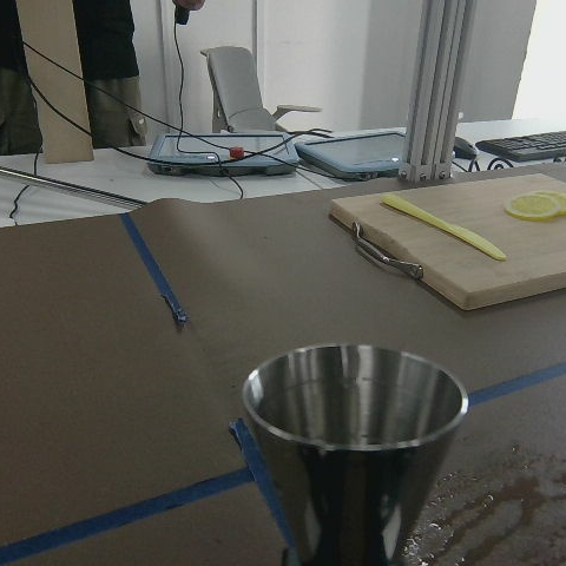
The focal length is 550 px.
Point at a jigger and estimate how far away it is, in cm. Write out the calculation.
Location: (342, 478)
Endpoints: (263, 455), (443, 455)
Size in the image = 443 - 263 = 180 px
True size ≈ 5.6 cm
Distance = focal length * true size / size in the image = 550 * 5.6 / 180 = 17.1 cm
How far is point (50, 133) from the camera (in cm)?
107.0
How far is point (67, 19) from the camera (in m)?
1.005
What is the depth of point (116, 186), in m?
0.992
